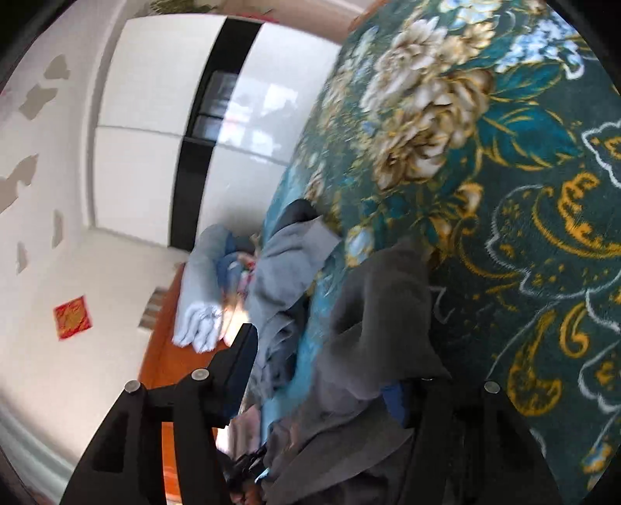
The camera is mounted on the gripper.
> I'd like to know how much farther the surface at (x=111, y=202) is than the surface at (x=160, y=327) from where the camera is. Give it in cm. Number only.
29
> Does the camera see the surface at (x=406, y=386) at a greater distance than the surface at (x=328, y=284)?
no
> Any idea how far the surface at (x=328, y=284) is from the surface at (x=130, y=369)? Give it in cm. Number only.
154
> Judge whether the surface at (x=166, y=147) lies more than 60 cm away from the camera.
yes
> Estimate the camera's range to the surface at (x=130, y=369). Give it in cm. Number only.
113
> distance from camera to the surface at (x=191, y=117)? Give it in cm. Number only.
135
